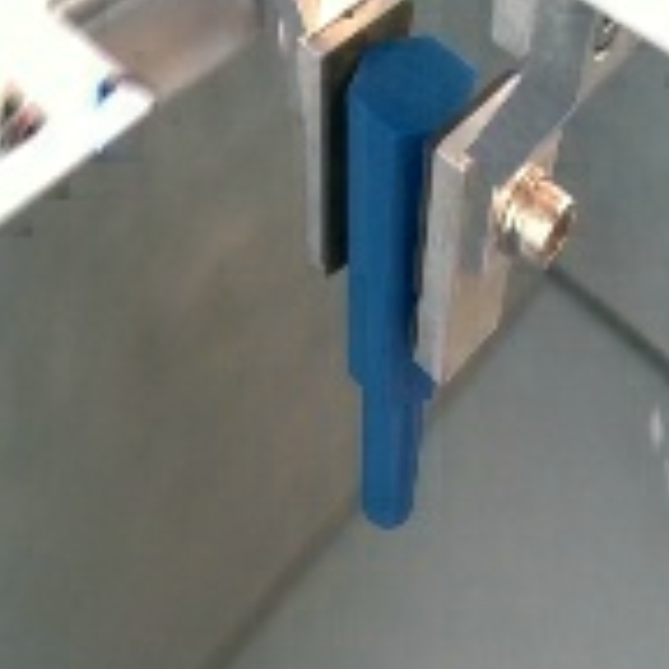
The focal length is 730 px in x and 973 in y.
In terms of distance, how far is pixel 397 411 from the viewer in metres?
0.164

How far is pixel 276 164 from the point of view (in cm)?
42.8

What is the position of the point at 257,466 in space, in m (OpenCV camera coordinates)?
(-0.044, 0.058, 0.416)

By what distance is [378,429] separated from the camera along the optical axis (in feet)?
0.559

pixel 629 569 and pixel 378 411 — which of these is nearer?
pixel 378 411

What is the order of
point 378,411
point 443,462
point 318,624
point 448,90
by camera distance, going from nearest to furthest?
point 448,90 < point 378,411 < point 318,624 < point 443,462

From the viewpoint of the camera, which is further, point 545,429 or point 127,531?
point 545,429

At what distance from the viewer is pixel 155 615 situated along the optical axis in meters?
0.381

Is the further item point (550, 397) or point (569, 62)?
point (550, 397)

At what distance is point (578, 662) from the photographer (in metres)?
0.404

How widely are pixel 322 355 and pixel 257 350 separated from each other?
0.044 m

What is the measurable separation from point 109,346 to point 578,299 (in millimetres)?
347

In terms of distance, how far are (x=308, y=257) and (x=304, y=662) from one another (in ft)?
0.581

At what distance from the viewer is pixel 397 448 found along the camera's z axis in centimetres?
17.3

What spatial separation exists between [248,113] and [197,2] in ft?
1.727

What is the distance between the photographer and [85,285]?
36.8 cm

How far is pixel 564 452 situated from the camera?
0.478 metres

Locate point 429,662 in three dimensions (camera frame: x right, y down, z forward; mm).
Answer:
(55, 141, 405)

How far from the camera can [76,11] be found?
77.7 centimetres

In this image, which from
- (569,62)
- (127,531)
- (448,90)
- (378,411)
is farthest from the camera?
(127,531)

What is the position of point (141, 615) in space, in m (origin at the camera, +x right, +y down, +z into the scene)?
(-0.102, 0.111, 0.377)

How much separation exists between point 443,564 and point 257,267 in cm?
17.4

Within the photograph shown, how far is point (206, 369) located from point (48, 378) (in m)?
0.083
